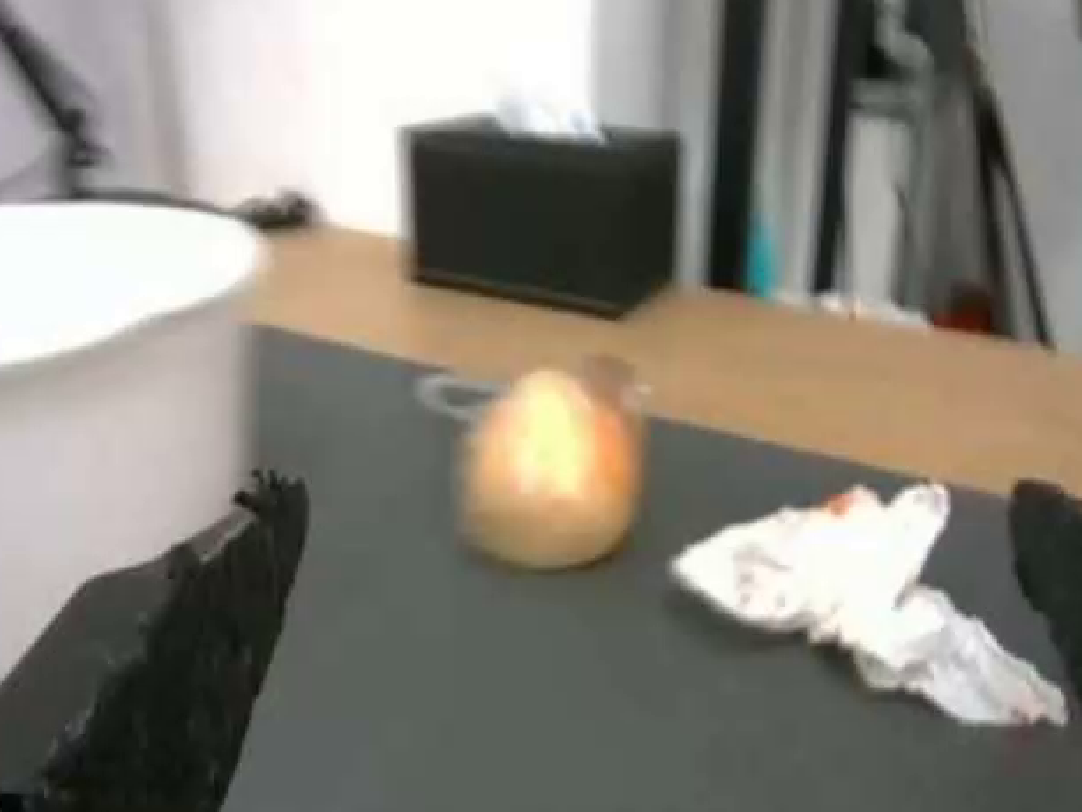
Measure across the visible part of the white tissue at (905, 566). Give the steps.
Real size ≈ 7.2 cm
Edges: (857, 666), (945, 488)
Size in pixels = √((945 - 857)² + (666 - 488)²) = 199 px
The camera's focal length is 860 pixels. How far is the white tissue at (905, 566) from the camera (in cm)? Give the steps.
Distance = focal length · real size / size in pixels = 860 · 7.2 / 199 = 31.1 cm
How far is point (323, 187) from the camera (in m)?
0.91
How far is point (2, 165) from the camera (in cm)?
95.0
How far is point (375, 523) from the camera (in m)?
0.39
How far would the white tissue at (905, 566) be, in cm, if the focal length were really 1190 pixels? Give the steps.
Distance = focal length · real size / size in pixels = 1190 · 7.2 / 199 = 43.1 cm
